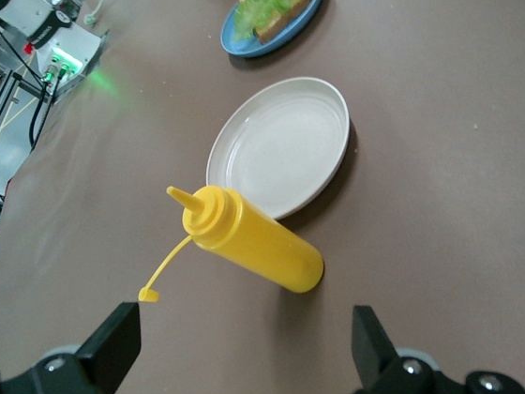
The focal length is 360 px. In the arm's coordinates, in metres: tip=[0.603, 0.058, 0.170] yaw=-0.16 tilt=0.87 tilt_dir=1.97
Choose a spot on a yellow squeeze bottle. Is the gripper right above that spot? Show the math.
Yellow squeeze bottle: at (221, 221)
Going straight down, the gripper lands at: (376, 356)
Error right in the image ≈ -0.039 m
Error up in the image ≈ 0.067 m
Image right, in the arm's axes = (cos(yaw), sin(yaw)) = (cos(-0.16), sin(-0.16)) = (0.987, -0.159)
Image up, in the arm's axes = (-sin(yaw), cos(yaw)) = (0.159, 0.987)
Move = error right × image right + error up × image up = -0.039 × (0.987, -0.159) + 0.067 × (0.159, 0.987) = (-0.028, 0.072) m
Target = tip + move = (0.603, 0.058) + (-0.028, 0.072) = (0.575, 0.130) m
Length of the move = √((-0.028)² + 0.072²) = 0.077 m
Lined up (within 0.02 m)? 0.077 ≥ 0.02, so no
